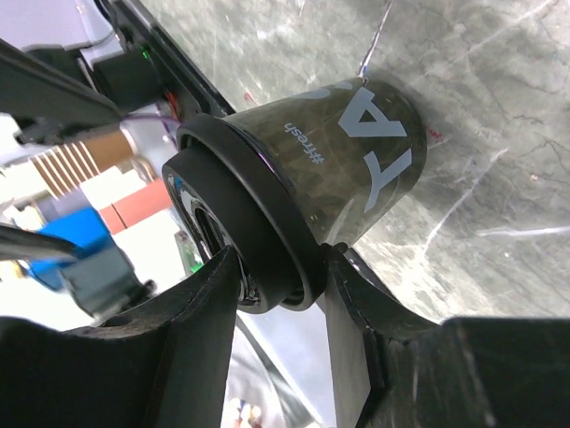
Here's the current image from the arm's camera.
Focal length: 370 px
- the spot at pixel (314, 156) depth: 5.1 inches
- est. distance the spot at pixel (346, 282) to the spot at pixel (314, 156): 1.9 inches
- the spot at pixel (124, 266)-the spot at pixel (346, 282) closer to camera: the spot at pixel (346, 282)
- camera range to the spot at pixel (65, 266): 88.7 inches
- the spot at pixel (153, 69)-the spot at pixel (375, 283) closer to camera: the spot at pixel (375, 283)
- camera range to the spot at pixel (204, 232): 6.2 inches
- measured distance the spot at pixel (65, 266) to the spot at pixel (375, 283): 95.7 inches
